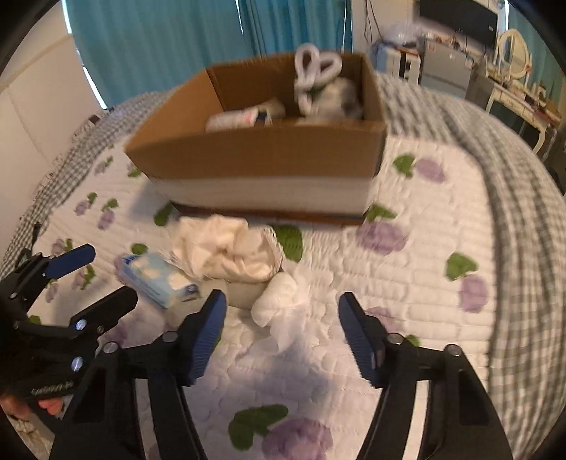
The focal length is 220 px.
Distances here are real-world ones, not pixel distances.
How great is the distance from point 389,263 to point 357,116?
6.09 inches

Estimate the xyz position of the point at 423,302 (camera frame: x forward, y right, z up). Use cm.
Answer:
(15.4, 12.2, -5.5)

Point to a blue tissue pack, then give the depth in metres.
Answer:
(159,279), 0.147 metres

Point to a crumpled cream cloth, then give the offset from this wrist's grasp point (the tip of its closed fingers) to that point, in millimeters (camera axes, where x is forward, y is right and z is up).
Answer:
(230, 247), offset (43, -43, 28)

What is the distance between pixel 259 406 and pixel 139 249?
0.717 ft

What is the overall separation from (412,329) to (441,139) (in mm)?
277

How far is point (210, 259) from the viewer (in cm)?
17.1

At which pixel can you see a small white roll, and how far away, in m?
(279, 300), 0.148 m

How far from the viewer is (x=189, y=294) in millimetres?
155

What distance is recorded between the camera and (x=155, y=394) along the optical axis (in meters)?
0.046

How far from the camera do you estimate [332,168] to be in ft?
0.450

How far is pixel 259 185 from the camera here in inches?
6.50

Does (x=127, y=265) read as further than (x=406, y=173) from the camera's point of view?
No

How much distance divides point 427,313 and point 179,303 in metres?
0.202

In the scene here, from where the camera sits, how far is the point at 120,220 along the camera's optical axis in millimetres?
259

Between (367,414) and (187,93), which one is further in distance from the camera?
(187,93)

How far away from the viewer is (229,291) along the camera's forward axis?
0.175 m

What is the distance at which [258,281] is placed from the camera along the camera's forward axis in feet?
0.584

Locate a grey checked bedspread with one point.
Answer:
(513, 177)

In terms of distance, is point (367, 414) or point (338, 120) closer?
point (367, 414)

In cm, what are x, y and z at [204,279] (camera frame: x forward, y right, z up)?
(17.4, -6.5, -3.5)
